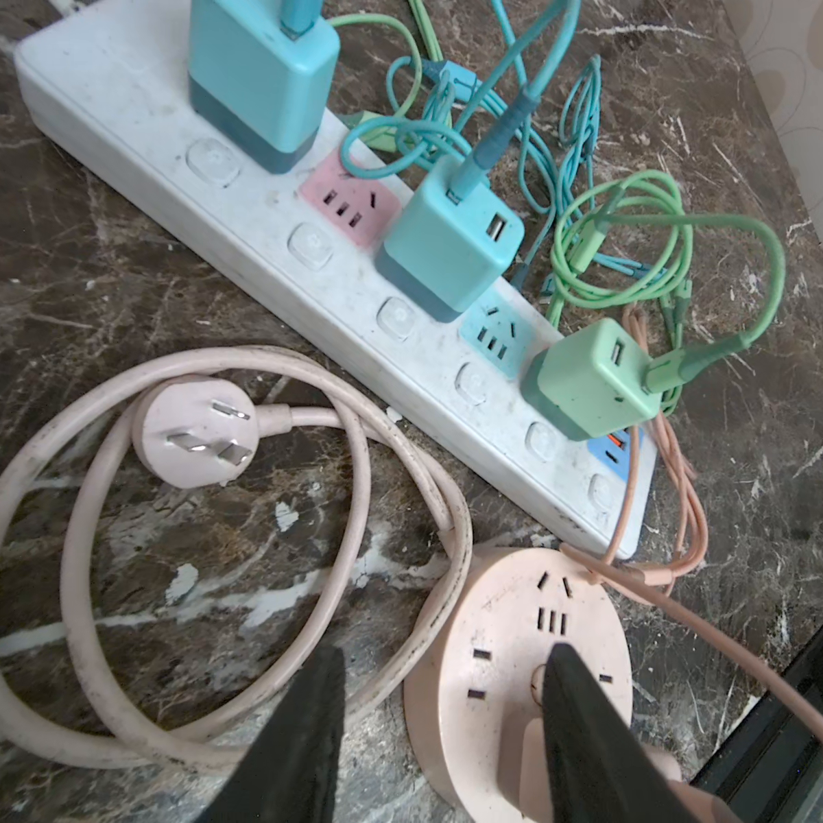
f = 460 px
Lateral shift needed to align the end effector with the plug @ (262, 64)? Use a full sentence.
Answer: Centering the tool tip on the plug @ (262, 64) calls for a sideways translation of 0.053 m left.
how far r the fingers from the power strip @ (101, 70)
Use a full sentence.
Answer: Measured at the fingertips, my distance to the power strip @ (101, 70) is 0.203 m.
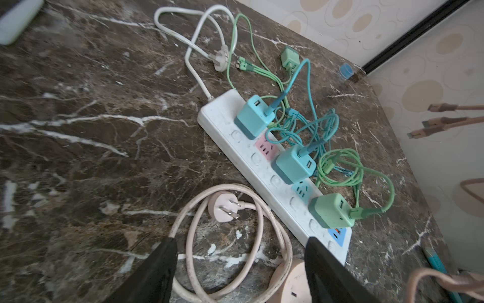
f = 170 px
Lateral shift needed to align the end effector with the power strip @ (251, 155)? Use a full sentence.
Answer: Centering the tool tip on the power strip calls for a sideways translation of 0.019 m right.
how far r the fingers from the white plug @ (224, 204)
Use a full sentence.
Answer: Measured at the fingertips, my distance to the white plug @ (224, 204) is 0.115 m.
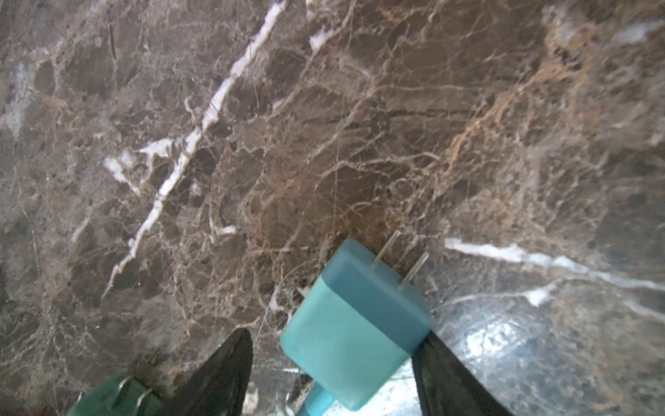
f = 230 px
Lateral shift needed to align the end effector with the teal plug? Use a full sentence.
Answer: Centering the tool tip on the teal plug calls for a sideways translation of 0.010 m right.
